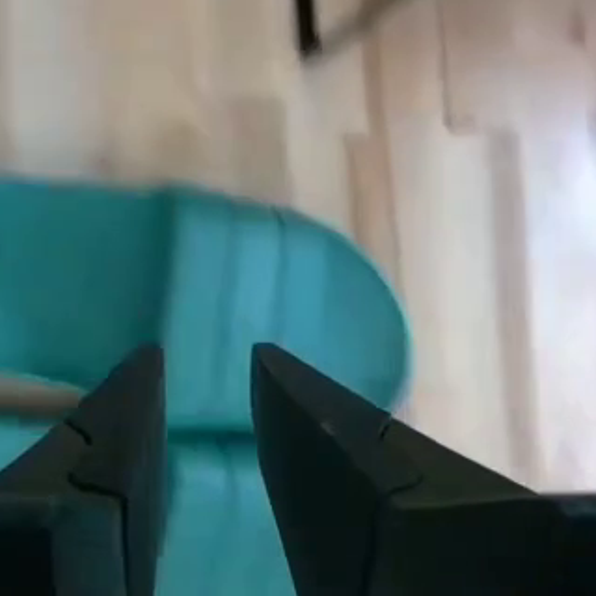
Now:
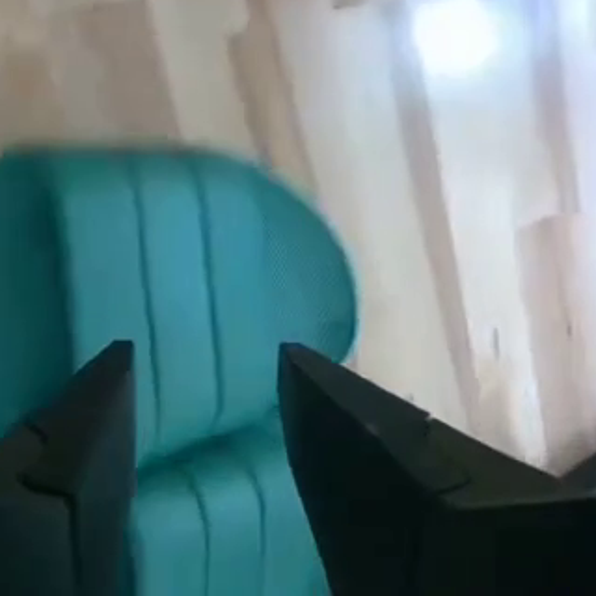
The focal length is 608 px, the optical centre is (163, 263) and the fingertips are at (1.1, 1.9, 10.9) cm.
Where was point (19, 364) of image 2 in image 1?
[123, 335]
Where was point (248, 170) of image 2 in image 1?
[331, 236]
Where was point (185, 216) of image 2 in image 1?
[266, 257]
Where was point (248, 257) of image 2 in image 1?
[312, 301]
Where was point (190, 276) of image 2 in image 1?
[260, 302]
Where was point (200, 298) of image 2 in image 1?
[265, 322]
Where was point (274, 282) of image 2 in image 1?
[332, 327]
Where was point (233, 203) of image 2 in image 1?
[308, 257]
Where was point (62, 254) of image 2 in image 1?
[168, 265]
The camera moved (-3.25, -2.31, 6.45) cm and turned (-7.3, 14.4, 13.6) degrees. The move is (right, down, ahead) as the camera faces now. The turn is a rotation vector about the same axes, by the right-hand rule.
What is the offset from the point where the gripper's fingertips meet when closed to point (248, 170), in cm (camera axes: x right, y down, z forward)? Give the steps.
Match in image 1: (331, 236)
Lens distortion: small
Without the rotation = (331, 236) rotated by (7.3, -14.4, -13.6) degrees = (157, 140)
Parallax in x = 157 - 248 = -91 px
Pixels from centre = 157 - 163 = -6 px
Depth = (focal length * move right - pixels from centre * move ahead) / parallax = (608 * (-3.25) - (-6) * 6.45) / (-91) = (-1976 - (-38.7)) / (-91) = -1937.3 / (-91) = 21.3 cm
Right of the camera = (x - centre x) * depth / focal length = (248 - 163) * 21.3 / 608 = 3.0 cm
Down from the camera = (y - centre y) * depth / focal length = (170 - 263) * 21.3 / 608 = -3.3 cm
From the fingertips = (right, down, depth) - fingertips = (3.0, -3.3, 21.3) - (1.1, 1.9, 10.9) = (1.9, -5.2, 10.4) cm
Between the fingers? no
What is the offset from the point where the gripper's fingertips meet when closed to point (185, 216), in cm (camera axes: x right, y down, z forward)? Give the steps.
Match in image 1: (266, 257)
Lens distortion: small
Without the rotation = (266, 257) rotated by (7.3, -14.4, -13.6) degrees = (100, 174)
Parallax in x = 100 - 185 = -85 px
Pixels from centre = 100 - 163 = -63 px
Depth = (focal length * move right - pixels from centre * move ahead) / parallax = (608 * (-3.25) - (-63) * 6.45) / (-85) = (-1976 - (-406.35)) / (-85) = -1569.65 / (-85) = 18.5 cm
Right of the camera = (x - centre x) * depth / focal length = (185 - 163) * 18.5 / 608 = 0.7 cm
Down from the camera = (y - centre y) * depth / focal length = (216 - 263) * 18.5 / 608 = -1.4 cm
From the fingertips = (right, down, depth) - fingertips = (0.7, -1.4, 18.5) - (1.1, 1.9, 10.9) = (-0.4, -3.3, 7.6) cm
Between the fingers? no
